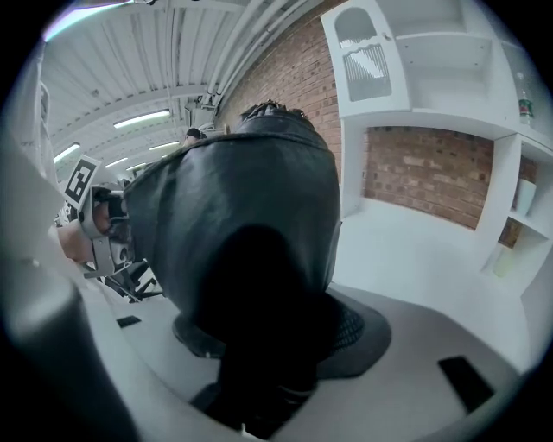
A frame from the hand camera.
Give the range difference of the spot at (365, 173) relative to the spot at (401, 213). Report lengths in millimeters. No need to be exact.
About 184 mm.
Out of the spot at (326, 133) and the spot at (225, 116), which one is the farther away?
The spot at (225, 116).
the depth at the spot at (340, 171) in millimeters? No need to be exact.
About 872 mm.
